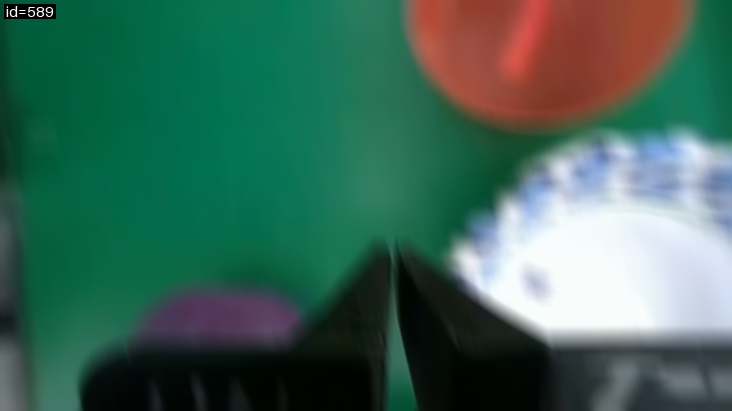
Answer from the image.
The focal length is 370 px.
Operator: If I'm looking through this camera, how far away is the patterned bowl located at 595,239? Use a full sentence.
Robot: The patterned bowl located at 595,239 lies at roughly 19.9 centimetres from the camera.
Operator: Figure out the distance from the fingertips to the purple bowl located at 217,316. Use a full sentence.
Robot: The Euclidean distance from the gripper fingertips to the purple bowl located at 217,316 is 17.9 centimetres.
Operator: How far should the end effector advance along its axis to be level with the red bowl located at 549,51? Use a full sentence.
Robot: Measured along the approach axis, the fingertips are short of the red bowl located at 549,51 by 13.2 centimetres.
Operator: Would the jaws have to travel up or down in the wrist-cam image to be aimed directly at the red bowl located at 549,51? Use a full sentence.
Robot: In this camera frame, the fingers aim at the red bowl located at 549,51 once they move up.
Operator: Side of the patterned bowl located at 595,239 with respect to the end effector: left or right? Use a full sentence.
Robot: The patterned bowl located at 595,239 is positioned to the gripper's right.
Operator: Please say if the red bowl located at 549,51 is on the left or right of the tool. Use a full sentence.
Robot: For alignment with the red bowl located at 549,51, the direction of travel is right.
